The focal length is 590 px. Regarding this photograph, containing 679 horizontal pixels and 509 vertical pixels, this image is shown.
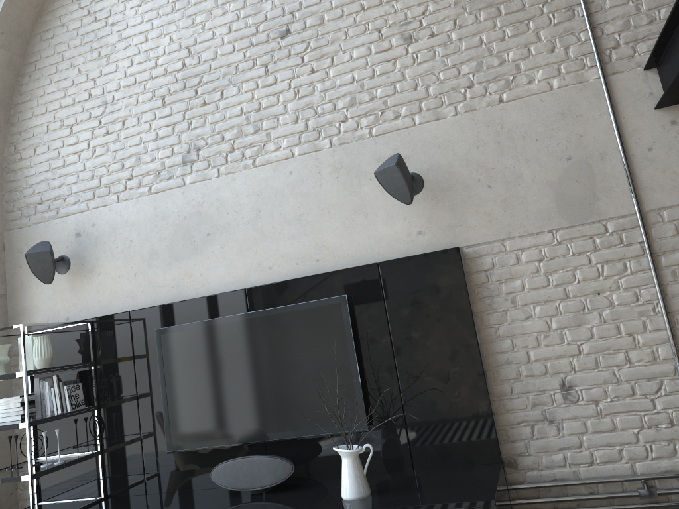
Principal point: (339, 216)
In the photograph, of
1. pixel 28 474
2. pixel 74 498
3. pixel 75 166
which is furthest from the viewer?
pixel 75 166

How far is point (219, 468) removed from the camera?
11.0 ft

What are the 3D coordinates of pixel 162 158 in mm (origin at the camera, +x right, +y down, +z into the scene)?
(-1255, -408, 4150)

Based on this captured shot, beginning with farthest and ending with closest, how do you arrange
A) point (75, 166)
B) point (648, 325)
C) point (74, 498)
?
point (75, 166)
point (74, 498)
point (648, 325)

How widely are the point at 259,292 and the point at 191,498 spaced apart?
1256 millimetres

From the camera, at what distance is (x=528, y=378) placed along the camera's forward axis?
3209 millimetres

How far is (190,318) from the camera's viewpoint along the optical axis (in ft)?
12.5

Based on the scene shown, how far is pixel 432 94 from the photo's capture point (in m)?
3.59

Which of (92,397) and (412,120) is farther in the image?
(92,397)

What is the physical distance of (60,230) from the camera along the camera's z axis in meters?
4.34

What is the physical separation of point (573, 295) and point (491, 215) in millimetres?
625

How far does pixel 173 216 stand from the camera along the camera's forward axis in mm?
4048

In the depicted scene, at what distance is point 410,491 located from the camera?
113 inches

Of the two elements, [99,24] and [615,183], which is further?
[99,24]

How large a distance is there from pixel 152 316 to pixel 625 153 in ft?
9.99

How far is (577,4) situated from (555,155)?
2.94 feet

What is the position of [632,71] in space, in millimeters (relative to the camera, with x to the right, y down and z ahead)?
(1620, -798, 3240)

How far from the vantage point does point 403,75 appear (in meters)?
3.67

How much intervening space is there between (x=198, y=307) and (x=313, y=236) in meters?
0.88

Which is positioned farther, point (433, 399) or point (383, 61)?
point (383, 61)

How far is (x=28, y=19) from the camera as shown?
4631 mm

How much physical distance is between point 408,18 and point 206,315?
2.29 meters

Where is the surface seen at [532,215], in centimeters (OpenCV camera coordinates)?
(109, -1, 331)
